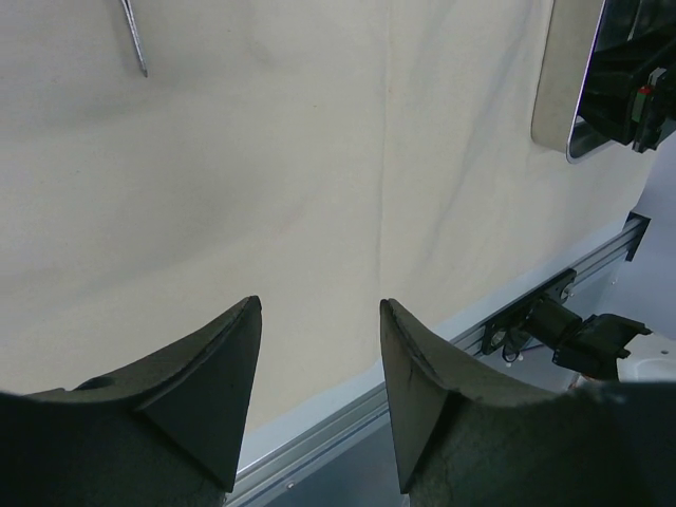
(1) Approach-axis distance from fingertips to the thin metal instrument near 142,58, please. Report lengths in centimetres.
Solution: 11.7
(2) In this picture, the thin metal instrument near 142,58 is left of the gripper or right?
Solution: left
